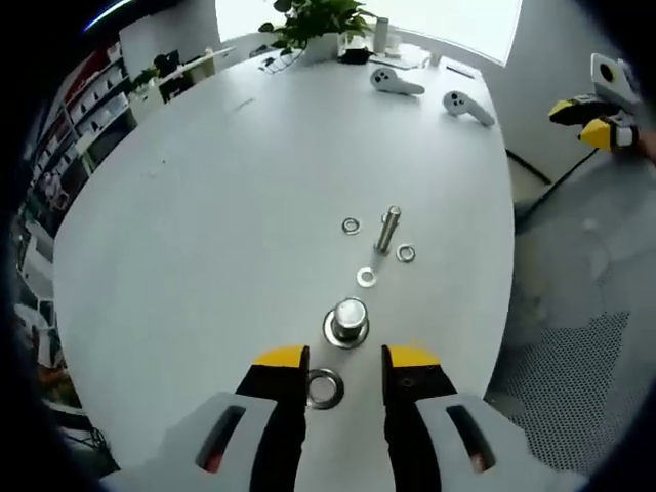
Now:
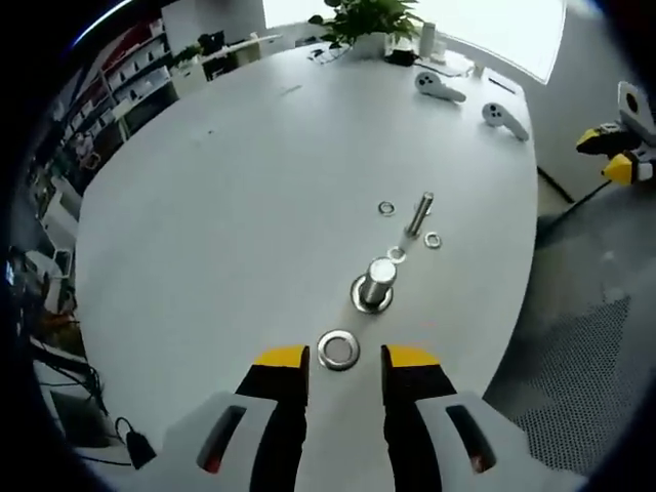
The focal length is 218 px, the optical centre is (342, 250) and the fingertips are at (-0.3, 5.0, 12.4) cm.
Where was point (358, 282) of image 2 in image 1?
[330, 315]
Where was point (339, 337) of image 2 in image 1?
[321, 376]
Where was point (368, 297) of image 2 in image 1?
[342, 334]
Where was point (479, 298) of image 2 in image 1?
[462, 307]
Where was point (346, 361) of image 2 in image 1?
[332, 398]
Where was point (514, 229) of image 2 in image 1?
[489, 223]
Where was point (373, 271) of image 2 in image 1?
[341, 315]
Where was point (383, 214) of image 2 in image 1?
[348, 233]
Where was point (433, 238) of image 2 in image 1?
[405, 250]
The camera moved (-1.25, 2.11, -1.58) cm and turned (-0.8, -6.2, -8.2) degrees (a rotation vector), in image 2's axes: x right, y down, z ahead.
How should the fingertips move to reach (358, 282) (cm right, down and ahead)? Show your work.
In image 1: (330, 315)
Lens distortion: small
With the camera's turn undone = (330, 315) rotated by (0.8, 6.2, 8.2) degrees = (345, 311)
Parallax in y = 311 - 282 = 29 px
Pixels from centre = 311 - 250 = 61 px
Depth = (focal length · move down - pixels from centre · move ahead) / parallax = (218 · 2.11 - 61 · (-1.58)) / 29 = (459.98 - (-96.38)) / 29 = 556.36 / 29 = 19.2 cm
Right of the camera = (x - centre x) · depth / focal length = (358 - 342) · 19.2 / 218 = 1.4 cm
Down from the camera = (y - centre y) · depth / focal length = (282 - 250) · 19.2 / 218 = 2.8 cm
From the fingertips = (right, down, depth) - fingertips = (1.4, 2.8, 19.2) - (-0.3, 5.0, 12.4) = (1.7, -2.2, 6.8) cm
Between the fingers? no
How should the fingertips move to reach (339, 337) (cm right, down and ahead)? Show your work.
In image 1: (321, 376)
Lens distortion: too large to triangulate
Estimated depth ≈ 17.8 cm
Right of the camera ≈ -0.3 cm
Down from the camera ≈ 7.6 cm
From the fingertips = (right, down, depth) - fingertips = (-0.3, 7.6, 17.8) - (-0.3, 5.0, 12.4) = (0.0, 2.6, 5.4) cm
Between the fingers? no
